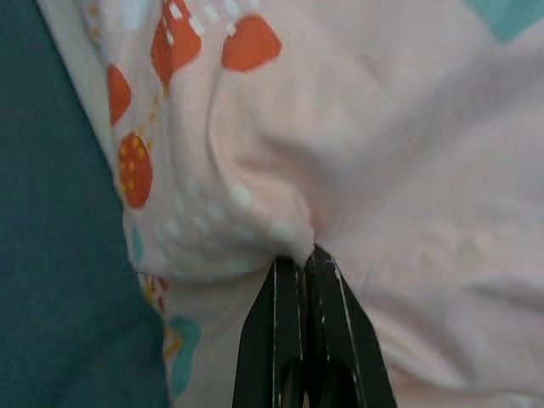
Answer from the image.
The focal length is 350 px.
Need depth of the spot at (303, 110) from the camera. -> 9.4 centimetres
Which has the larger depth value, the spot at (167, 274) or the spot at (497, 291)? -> the spot at (167, 274)
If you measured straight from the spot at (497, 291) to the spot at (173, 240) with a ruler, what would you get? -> 9.6 centimetres
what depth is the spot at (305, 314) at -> 8.0 centimetres
